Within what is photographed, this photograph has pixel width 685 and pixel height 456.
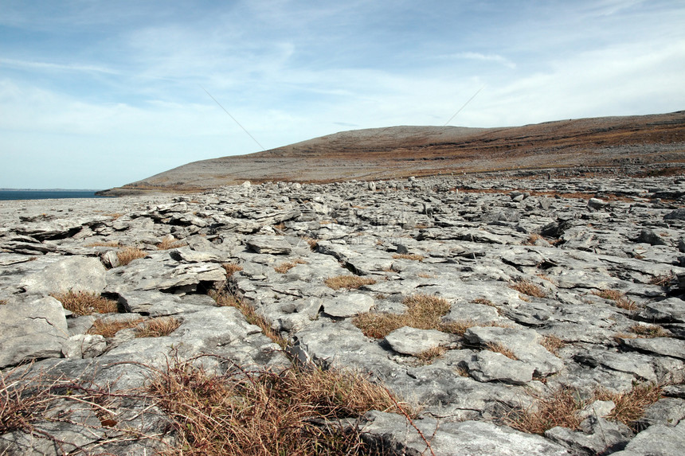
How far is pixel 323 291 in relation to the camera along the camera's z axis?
7.58m

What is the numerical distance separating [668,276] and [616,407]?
6.26 meters

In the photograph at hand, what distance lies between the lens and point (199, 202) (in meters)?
25.0

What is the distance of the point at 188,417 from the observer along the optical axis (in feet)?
10.1

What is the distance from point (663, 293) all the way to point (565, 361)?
437 centimetres

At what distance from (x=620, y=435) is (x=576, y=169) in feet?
152

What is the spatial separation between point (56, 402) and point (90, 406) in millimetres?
307

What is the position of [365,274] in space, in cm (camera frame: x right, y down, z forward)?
(60, 118, 893)

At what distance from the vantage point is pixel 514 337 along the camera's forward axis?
16.6 ft

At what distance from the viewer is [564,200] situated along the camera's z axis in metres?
23.0

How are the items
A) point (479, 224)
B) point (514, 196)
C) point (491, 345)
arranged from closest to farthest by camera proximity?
point (491, 345), point (479, 224), point (514, 196)

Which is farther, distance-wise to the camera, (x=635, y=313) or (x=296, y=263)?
(x=296, y=263)

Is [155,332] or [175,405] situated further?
[155,332]

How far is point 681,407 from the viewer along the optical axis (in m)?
3.72

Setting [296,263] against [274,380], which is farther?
[296,263]

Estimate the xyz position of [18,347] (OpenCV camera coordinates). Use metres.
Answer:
(-3.88, 1.43, 4.19)

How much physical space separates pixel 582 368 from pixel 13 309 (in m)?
7.63

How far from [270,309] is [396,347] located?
277cm

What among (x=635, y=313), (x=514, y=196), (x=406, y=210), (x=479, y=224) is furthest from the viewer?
(x=514, y=196)

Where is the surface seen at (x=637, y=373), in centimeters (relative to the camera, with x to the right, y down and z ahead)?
(372, 184, 440)

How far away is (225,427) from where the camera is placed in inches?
122

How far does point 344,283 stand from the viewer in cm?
807

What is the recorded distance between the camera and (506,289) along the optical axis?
761 centimetres
